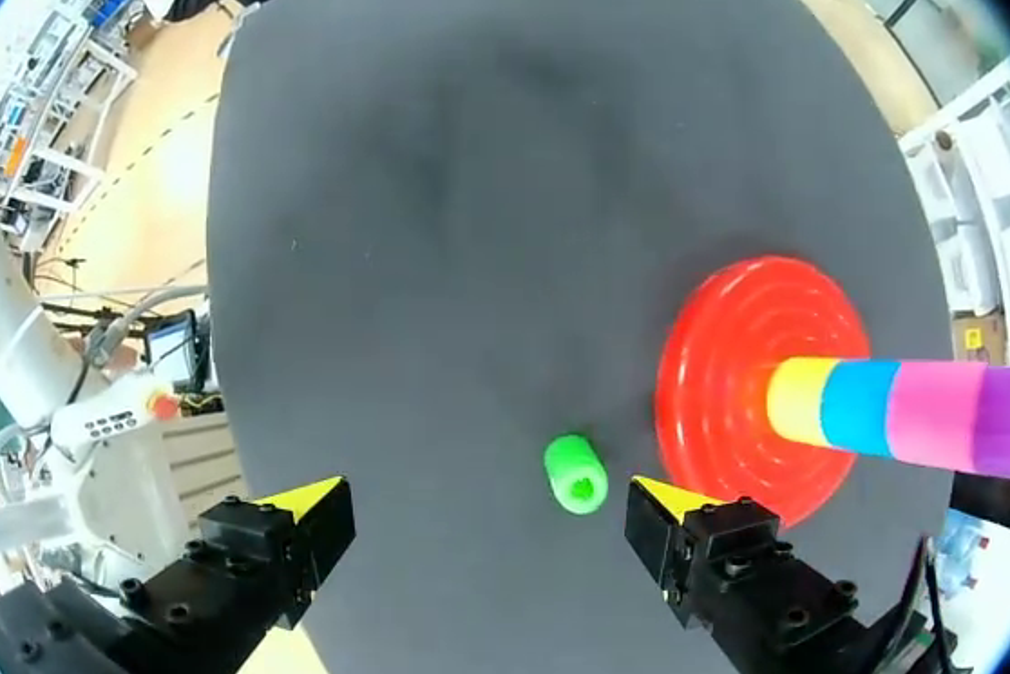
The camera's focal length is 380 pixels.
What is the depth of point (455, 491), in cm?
20.9
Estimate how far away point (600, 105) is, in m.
0.210
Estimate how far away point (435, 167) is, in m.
0.218
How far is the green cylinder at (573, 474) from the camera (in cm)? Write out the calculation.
Physical span ≈ 2.4 cm
Opposite edges: (549, 481), (604, 467)
Span in pixels = √((604 − 549)² + (481 − 467)²) = 57 px
Depth = focal length × physical span ÷ span in pixels = 380 × 2.4 ÷ 57 = 16.0 cm
